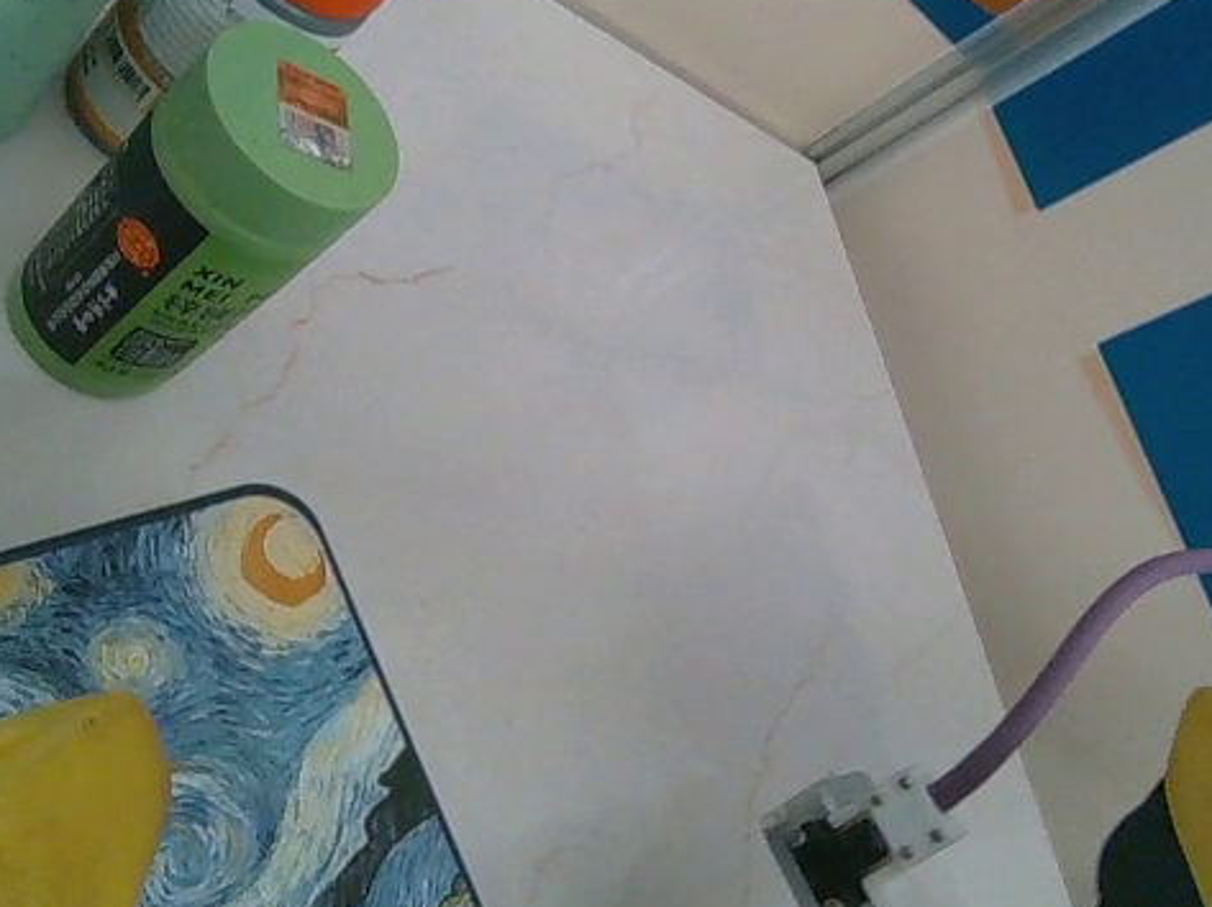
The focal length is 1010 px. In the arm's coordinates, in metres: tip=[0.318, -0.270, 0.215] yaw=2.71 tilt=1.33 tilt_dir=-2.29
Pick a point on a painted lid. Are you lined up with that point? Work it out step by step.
Painted lid: at (211, 780)
Going straight down, the gripper lands: below the image
Error right in the image ≈ 0.015 m
Error up in the image ≈ 0.028 m
Image right, in the arm's axes = (cos(yaw), sin(yaw)) = (cos(2.71), sin(2.71)) = (-0.908, 0.418)
Image up, in the arm's axes = (-sin(yaw), cos(yaw)) = (-0.418, -0.908)
Move = error right * image right + error up * image up = 0.015 * (-0.908, 0.418) + 0.028 * (-0.418, -0.908) = (-0.025, -0.019) m
Goal = tip + move = (0.318, -0.270) + (-0.025, -0.019) = (0.293, -0.289) m
Distance to move = sqrt((-0.025)^2 + (-0.019)^2) = 0.031 m
Lined up (within 0.02 m)? 0.031 >= 0.02, so no
